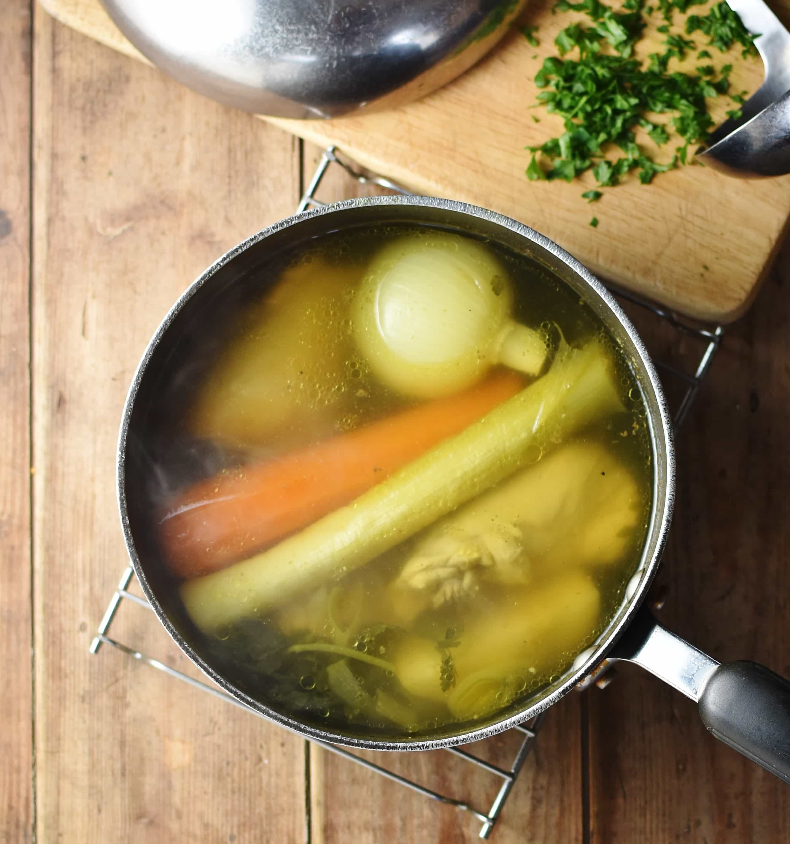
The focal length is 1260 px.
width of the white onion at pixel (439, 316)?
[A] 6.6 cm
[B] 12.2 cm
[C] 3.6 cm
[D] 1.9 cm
A

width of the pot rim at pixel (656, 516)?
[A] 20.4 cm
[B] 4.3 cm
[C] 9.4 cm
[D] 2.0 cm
A

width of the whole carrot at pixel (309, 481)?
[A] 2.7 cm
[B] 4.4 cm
A

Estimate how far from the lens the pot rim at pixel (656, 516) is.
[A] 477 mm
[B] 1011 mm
A

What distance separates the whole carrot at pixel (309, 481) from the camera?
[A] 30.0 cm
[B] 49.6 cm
B

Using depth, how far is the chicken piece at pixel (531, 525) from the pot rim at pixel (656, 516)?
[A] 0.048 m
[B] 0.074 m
A

